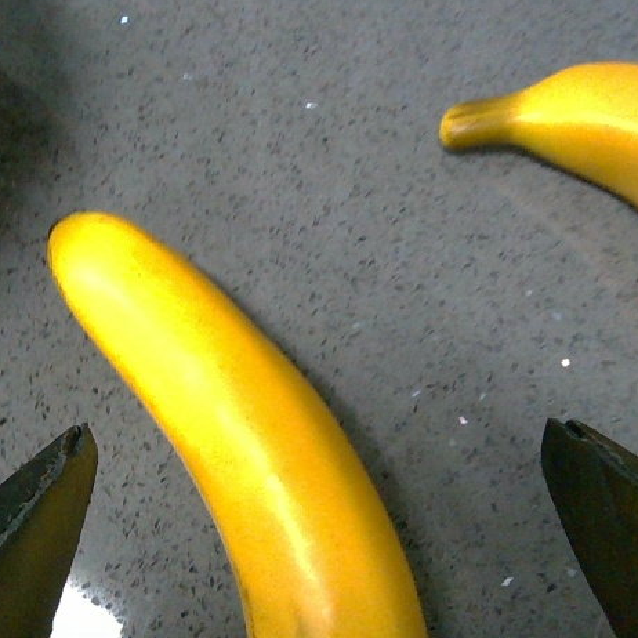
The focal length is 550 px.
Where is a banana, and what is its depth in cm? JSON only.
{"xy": [305, 528], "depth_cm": 11.4}
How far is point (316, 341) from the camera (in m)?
0.176
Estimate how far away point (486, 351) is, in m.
0.172
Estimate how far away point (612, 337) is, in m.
0.171
